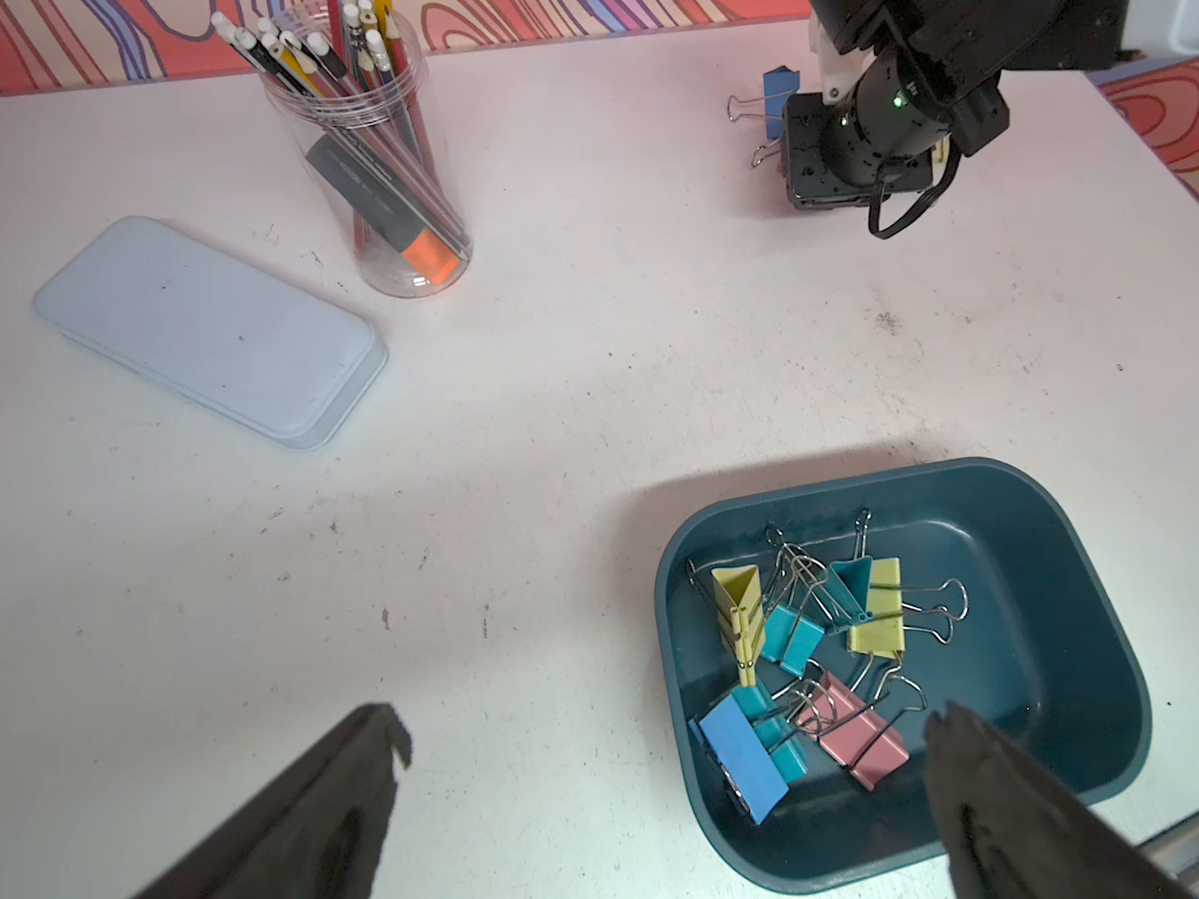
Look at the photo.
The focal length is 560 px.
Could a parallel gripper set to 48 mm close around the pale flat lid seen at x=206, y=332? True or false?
false

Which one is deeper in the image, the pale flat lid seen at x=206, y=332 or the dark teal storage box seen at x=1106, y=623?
the pale flat lid

